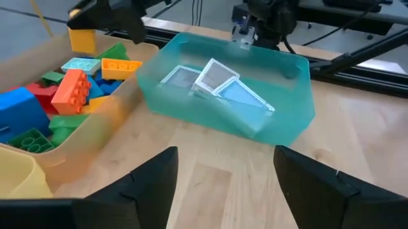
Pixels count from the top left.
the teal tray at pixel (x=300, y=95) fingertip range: 27 cm
